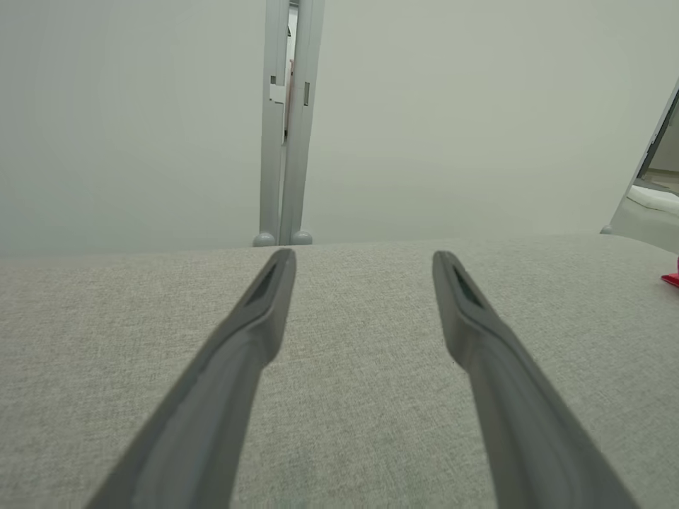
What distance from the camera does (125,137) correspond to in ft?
1.620

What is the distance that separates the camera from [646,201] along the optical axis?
2341mm

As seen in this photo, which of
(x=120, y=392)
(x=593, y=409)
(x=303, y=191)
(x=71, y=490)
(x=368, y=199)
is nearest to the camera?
(x=71, y=490)

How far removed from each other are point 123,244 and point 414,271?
0.485 metres

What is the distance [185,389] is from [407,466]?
0.408 feet

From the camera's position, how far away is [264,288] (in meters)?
0.091

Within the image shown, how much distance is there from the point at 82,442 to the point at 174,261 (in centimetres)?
15.8

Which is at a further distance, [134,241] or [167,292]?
[134,241]

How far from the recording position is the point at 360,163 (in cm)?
63.9

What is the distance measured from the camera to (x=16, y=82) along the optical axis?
0.422 m

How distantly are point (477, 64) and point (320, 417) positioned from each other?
678mm

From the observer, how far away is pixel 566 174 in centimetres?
83.7

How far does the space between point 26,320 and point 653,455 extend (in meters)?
0.350

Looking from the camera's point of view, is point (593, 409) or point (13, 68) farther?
point (13, 68)

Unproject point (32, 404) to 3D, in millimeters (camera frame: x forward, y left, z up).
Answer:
(154, 137, -67)

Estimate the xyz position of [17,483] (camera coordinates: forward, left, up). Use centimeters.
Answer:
(12.5, 11.8, -8.4)

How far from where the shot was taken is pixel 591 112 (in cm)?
76.5

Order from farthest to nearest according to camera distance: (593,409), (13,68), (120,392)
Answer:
(13,68) → (593,409) → (120,392)

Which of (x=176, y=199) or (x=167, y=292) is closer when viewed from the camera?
(x=167, y=292)

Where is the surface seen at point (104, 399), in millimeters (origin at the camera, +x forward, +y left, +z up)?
(160, 108, -66)

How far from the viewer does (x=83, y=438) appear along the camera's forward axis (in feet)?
0.470

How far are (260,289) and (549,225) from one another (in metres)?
1.014

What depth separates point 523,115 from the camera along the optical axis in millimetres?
707
